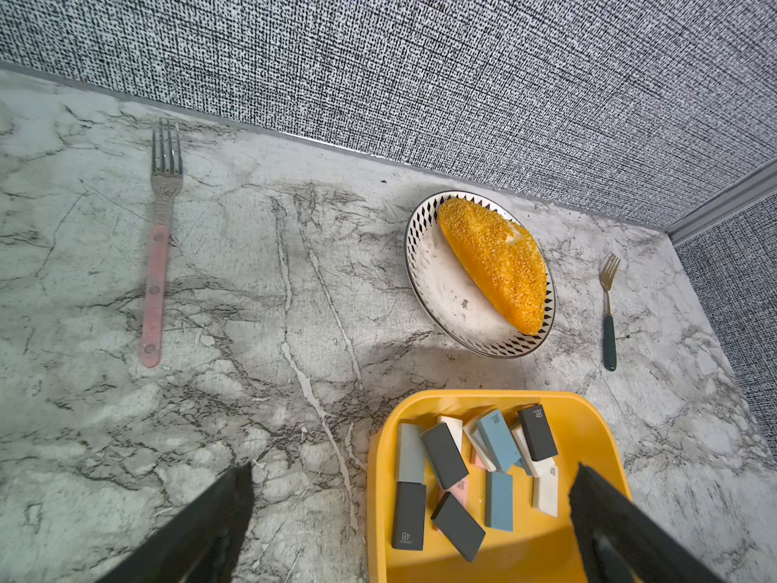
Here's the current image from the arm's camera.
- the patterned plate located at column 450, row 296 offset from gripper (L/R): right by 0.053 metres
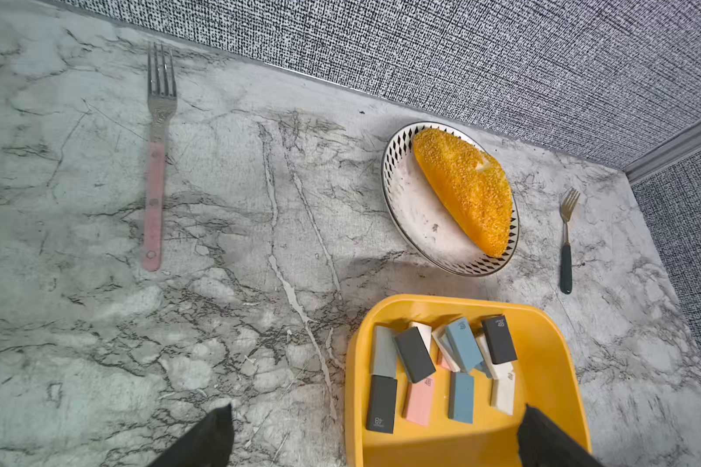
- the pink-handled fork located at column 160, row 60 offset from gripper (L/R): left by 0.216 metres
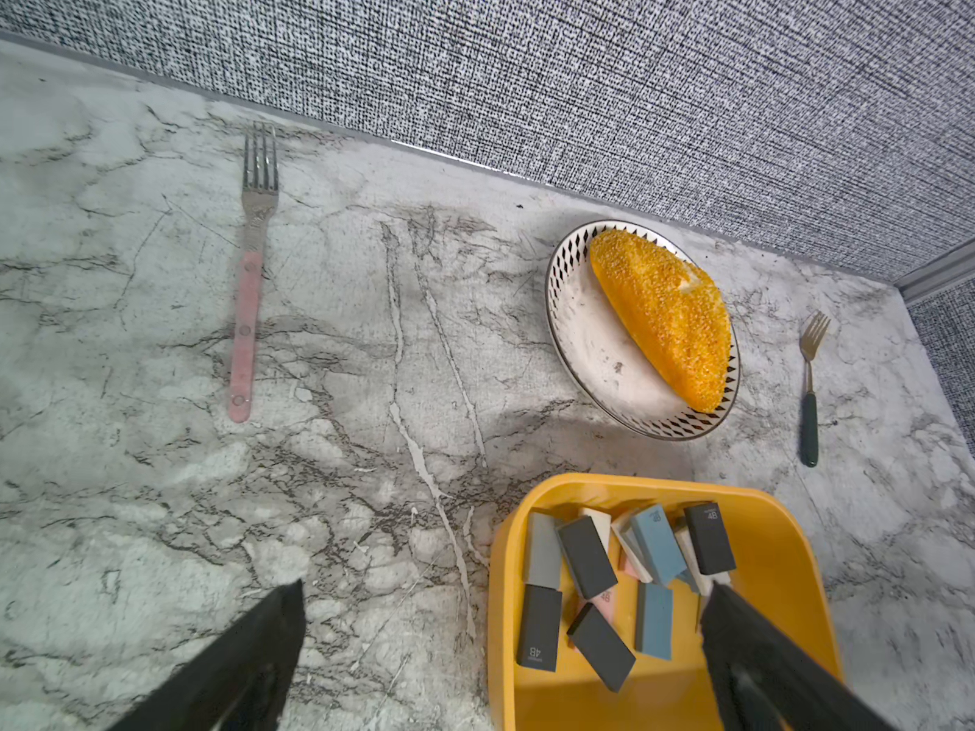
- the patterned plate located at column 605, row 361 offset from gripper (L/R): right by 0.098 metres
